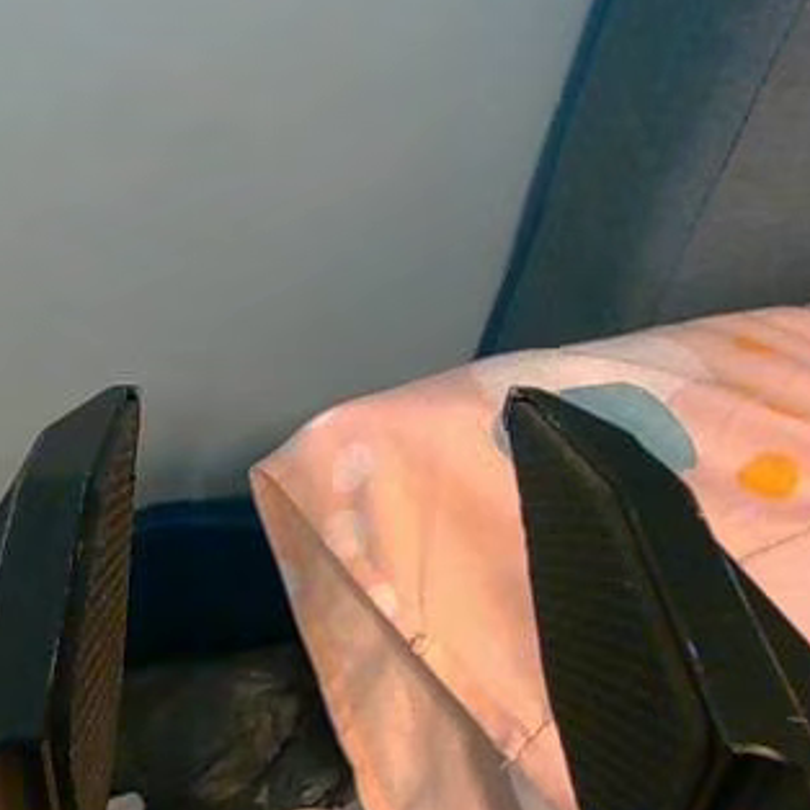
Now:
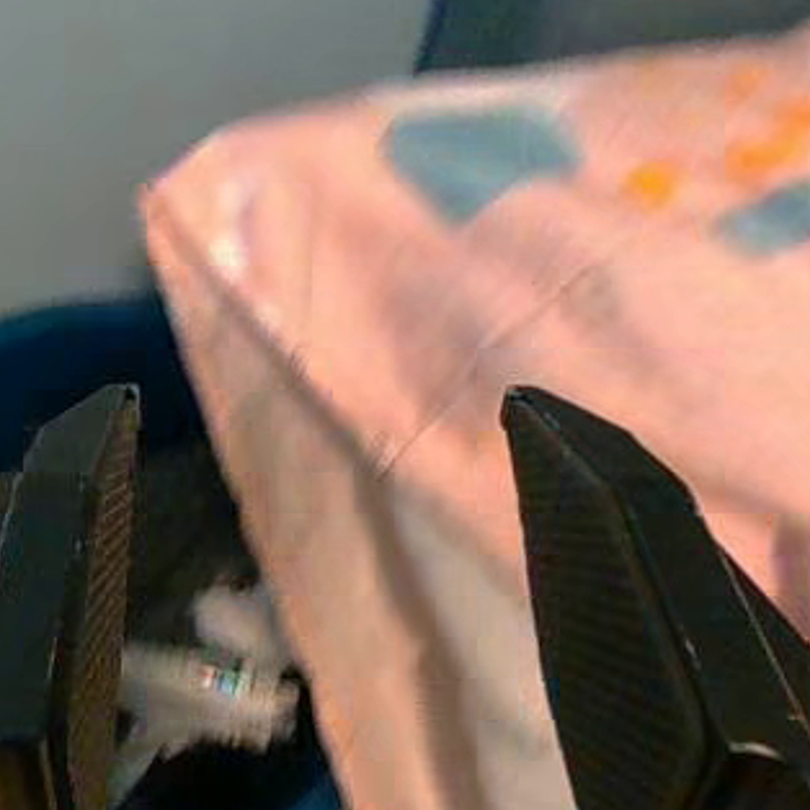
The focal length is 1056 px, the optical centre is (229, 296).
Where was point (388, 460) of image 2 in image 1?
[513, 751]
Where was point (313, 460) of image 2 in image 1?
[429, 733]
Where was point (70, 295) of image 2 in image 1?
[157, 501]
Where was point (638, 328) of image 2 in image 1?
hidden
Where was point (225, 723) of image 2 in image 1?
out of view
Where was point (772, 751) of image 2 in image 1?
on the gripper
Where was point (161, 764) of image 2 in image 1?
out of view
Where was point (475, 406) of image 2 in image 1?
hidden
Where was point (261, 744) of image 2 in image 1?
out of view
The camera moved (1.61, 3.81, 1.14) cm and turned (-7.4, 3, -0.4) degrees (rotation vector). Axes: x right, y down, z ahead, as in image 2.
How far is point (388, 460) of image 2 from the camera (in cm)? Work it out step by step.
Match in image 1: (513, 751)
Lens distortion: small
Corrected for the turn = (513, 751) rotated by (7.4, -3, 0.4) degrees = (441, 594)
Parallax in y = 594 − 460 = 134 px
Pixels from centre = 594 − 296 = 298 px
Depth = (focal length × move down − pixels from centre × move ahead) / parallax = (1056 × 3.81 − 298 × 1.14) / 134 = (4023.36 − 339.72) / 134 = 3683.64 / 134 = 27.5 cm
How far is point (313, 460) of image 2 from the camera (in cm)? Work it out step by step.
Match in image 1: (429, 733)
Lens distortion: small
Corrected for the turn = (429, 733) rotated by (7.4, -3, 0.4) degrees = (362, 579)
Parallax in y = 579 − 460 = 119 px
Pixels from centre = 579 − 296 = 283 px
Depth = (focal length × move down − pixels from centre × move ahead) / parallax = (1056 × 3.81 − 283 × 1.14) / 119 = (4023.36 − 322.62) / 119 = 3700.74 / 119 = 31.1 cm
